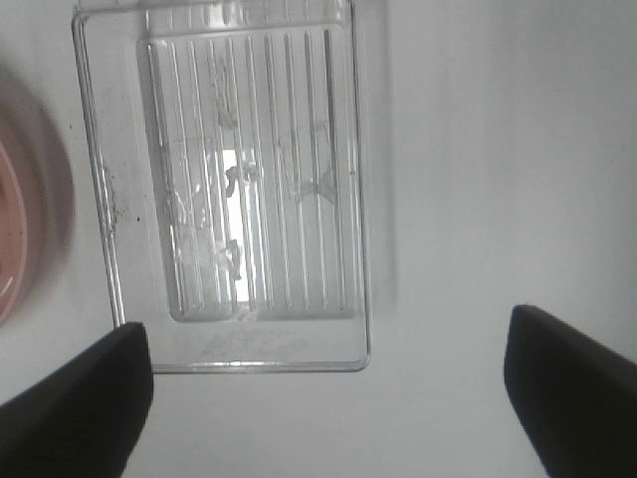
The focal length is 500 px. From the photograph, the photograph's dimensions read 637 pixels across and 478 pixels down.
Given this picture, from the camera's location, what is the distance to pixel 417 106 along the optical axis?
0.274 meters

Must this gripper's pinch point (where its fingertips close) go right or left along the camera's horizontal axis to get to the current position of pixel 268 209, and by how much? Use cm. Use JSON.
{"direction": "left", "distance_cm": 3.0}

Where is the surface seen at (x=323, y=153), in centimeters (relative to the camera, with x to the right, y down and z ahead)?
(0.3, -3.8, 28.4)

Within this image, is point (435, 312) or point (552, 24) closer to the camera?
point (552, 24)

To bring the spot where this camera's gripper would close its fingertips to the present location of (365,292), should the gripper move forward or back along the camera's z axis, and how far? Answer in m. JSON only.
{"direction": "forward", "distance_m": 0.175}

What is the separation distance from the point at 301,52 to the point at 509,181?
13.5cm

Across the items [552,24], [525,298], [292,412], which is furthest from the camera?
[292,412]

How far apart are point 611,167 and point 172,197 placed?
246 millimetres

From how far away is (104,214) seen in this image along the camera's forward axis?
0.996 feet

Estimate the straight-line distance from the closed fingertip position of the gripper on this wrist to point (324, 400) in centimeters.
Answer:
21.1

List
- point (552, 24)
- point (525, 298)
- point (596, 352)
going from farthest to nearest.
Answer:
1. point (525, 298)
2. point (552, 24)
3. point (596, 352)

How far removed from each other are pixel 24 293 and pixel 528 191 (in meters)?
0.298

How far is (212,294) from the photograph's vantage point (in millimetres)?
307

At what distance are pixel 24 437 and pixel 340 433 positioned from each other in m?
0.273

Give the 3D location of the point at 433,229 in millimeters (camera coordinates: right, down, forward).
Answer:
(66, 5, 286)

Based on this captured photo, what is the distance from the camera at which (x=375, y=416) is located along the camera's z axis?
0.314 m

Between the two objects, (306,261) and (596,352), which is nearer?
(596,352)

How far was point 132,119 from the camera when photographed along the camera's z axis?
0.287 m

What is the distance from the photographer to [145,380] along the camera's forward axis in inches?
4.54

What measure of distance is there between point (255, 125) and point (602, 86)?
0.613 feet

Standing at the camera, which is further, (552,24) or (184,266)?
(184,266)

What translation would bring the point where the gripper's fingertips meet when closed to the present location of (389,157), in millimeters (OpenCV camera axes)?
(40, -67, 160)

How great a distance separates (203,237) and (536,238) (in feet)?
0.634

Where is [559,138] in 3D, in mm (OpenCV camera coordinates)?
(130, -44, 270)

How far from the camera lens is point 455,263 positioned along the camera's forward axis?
28.9 centimetres

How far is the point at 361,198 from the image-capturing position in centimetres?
28.7

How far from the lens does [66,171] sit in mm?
300
